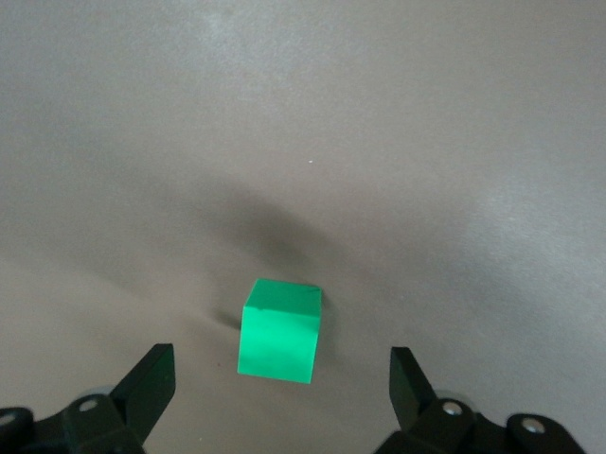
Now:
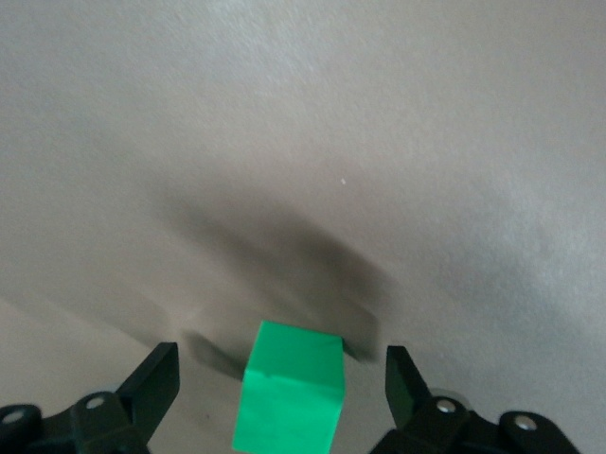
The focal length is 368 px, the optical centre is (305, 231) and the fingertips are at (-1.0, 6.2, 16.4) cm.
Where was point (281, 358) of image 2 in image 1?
[269, 302]
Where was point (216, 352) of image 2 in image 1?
[219, 311]
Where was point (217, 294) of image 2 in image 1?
[215, 265]
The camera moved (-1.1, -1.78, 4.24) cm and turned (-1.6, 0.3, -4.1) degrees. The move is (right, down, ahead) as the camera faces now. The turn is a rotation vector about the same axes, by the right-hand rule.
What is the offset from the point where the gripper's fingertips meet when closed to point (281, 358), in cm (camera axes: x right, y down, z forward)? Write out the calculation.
Same point in image 1: (269, 302)
Lens distortion: small
Corrected for the turn = (269, 302) rotated by (1.6, -0.3, 4.1) degrees = (263, 289)
Disparity in y = 289 − 358 = -69 px
Pixels from centre = 289 − 231 = 58 px
Depth = (focal length × move down − pixels from centre × move ahead) / disparity = (368 × (-1.78) − 58 × 4.24) / (-69) = (-655.04 − 245.92) / (-69) = -900.96 / (-69) = 13.1 cm
Right of the camera = (x − centre x) × depth / focal length = (281 − 305) × 13.1 / 368 = -0.9 cm
Down from the camera = (y − centre y) × depth / focal length = (358 − 231) × 13.1 / 368 = 4.5 cm
From the fingertips = (right, down, depth) − fingertips = (-0.9, 4.5, 13.1) − (-1.0, 6.2, 16.4) = (0.1, -1.7, -3.3) cm
Between the fingers? no
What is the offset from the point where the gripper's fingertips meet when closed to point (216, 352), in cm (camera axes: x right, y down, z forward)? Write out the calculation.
Same point in image 1: (219, 311)
Lens distortion: small
Corrected for the turn = (219, 311) rotated by (1.6, -0.3, 4.1) degrees = (212, 294)
Disparity in y = 294 − 352 = -58 px
Pixels from centre = 294 − 231 = 63 px
Depth = (focal length × move down − pixels from centre × move ahead) / disparity = (368 × (-1.78) − 63 × 4.24) / (-58) = (-655.04 − 267.12) / (-58) = -922.16 / (-58) = 15.9 cm
Right of the camera = (x − centre x) × depth / focal length = (216 − 305) × 15.9 / 368 = -3.8 cm
Down from the camera = (y − centre y) × depth / focal length = (352 − 231) × 15.9 / 368 = 5.2 cm
From the fingertips = (right, down, depth) − fingertips = (-3.8, 5.2, 15.9) − (-1.0, 6.2, 16.4) = (-2.8, -1.0, -0.5) cm
Between the fingers? maybe
